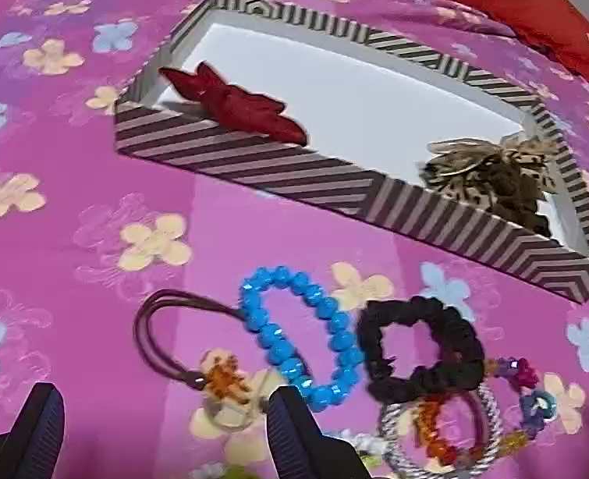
camera depth of point (x=502, y=104) = 43.4 cm.
point (x=468, y=304) / point (x=200, y=364) distance = 15.5 cm.
point (x=91, y=350) depth = 18.3 cm.
point (x=414, y=69) behind point (x=102, y=102) (depth) = 12.5 cm.
additional distance point (x=468, y=304) beyond point (x=200, y=364) = 6.7 cm.
point (x=4, y=259) depth value = 20.0 cm.
est. distance point (x=4, y=259) to point (x=102, y=102) = 14.7 cm.
